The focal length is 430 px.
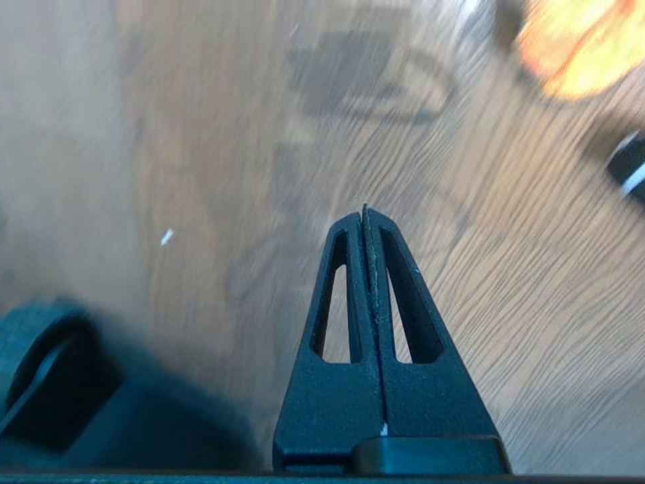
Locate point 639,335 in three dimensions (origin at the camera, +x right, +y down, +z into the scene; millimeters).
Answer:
(282, 83, 376)

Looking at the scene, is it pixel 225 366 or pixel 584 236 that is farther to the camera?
pixel 225 366

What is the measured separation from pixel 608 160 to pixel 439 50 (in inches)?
4.98

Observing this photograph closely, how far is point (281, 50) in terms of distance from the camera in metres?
0.289

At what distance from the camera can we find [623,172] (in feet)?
0.819

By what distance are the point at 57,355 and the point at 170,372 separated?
0.133 meters

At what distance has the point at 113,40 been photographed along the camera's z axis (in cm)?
30.3

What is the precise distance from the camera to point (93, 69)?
318mm

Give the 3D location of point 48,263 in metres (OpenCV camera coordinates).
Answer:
(-0.287, 0.022, 0.450)

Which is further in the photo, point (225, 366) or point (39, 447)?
point (225, 366)

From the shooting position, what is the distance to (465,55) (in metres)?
0.272

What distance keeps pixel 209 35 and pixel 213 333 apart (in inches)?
11.77

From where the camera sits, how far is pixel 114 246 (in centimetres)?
41.9

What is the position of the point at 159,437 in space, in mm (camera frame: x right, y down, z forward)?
(-170, 204, 445)

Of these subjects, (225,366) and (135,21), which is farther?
(225,366)

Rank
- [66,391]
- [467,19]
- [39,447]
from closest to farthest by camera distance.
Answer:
[467,19], [39,447], [66,391]

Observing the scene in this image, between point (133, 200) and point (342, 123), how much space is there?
0.660 feet

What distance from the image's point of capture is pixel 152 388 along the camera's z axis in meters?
0.488

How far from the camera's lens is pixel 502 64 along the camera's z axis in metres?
0.271

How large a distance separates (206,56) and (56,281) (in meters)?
0.316

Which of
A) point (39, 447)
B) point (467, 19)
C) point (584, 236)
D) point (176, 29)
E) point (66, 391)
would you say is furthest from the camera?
point (66, 391)

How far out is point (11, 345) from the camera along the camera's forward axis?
397 millimetres

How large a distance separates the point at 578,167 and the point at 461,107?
95 millimetres
